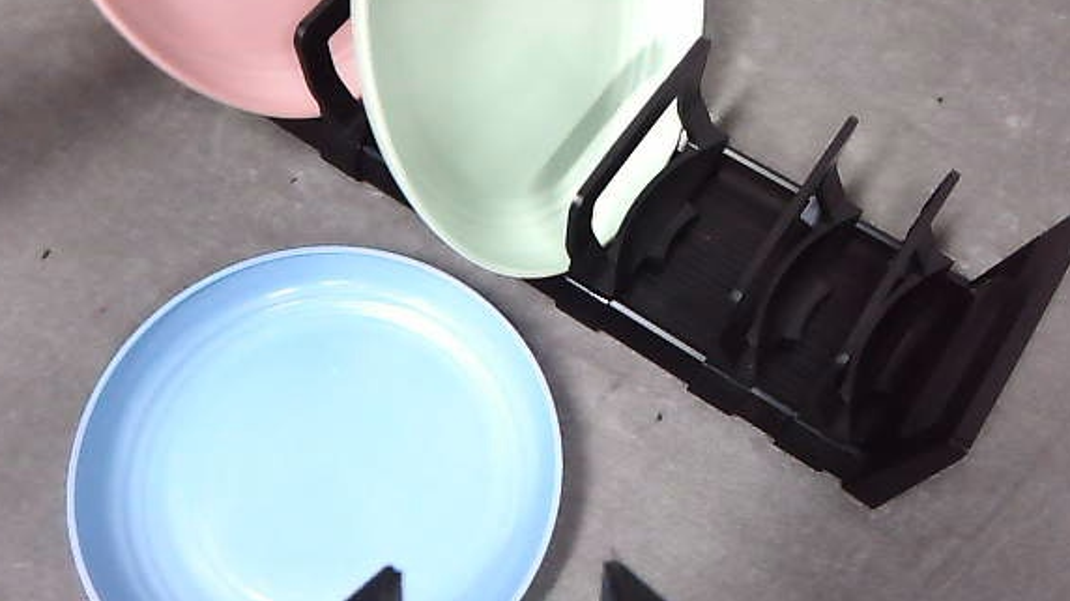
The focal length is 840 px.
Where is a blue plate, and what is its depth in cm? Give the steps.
Position in the image: (315, 467)
Edges: (68, 483), (561, 464)
Size in the image = √((561 - 68)² + (483 - 464)²) = 493 px
Physical size ≈ 19.7 cm
Depth = focal length · physical size / size in the image = 840 · 19.7 / 493 = 33.6 cm
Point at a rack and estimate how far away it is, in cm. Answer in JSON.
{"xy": [818, 317], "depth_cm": 39.7}
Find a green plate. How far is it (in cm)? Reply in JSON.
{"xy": [519, 96], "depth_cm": 37.6}
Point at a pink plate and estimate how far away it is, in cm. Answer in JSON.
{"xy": [231, 10], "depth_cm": 39.5}
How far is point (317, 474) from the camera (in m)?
0.37
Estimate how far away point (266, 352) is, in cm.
38.9
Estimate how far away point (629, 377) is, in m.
0.40
